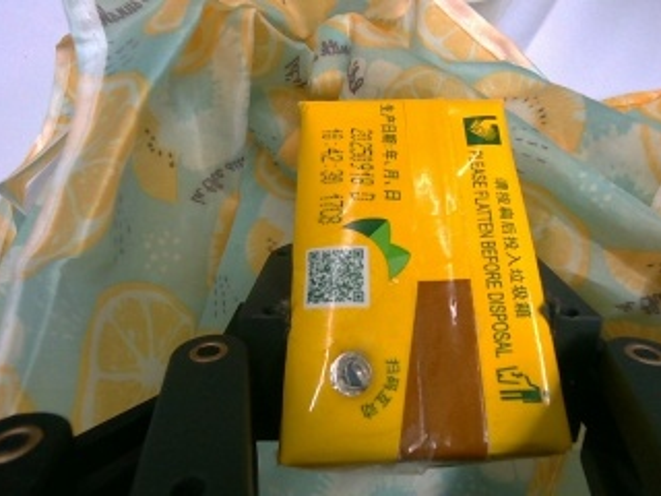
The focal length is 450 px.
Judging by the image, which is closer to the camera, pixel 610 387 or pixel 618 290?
pixel 610 387

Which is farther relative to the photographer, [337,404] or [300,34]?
[300,34]

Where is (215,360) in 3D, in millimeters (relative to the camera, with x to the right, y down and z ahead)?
(-17, 17, 69)

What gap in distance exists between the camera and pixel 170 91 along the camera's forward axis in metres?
0.130

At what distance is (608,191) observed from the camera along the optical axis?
112mm

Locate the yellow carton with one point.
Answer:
(422, 280)

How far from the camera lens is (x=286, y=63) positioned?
150 mm

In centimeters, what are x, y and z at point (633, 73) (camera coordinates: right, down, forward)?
(15.0, -8.7, 21.1)

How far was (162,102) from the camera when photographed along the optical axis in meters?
0.130

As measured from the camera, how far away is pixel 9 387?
0.087m

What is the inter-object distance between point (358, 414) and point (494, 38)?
0.147 metres

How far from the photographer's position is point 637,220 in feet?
0.361

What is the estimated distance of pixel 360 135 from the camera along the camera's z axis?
8.7cm

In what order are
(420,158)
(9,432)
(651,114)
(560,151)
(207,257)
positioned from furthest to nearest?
(651,114)
(207,257)
(560,151)
(420,158)
(9,432)

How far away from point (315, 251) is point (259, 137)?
0.118 meters

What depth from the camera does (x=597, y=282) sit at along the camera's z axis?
0.121 m

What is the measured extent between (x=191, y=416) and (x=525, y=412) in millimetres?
48

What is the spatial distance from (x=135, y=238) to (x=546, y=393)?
10.4cm
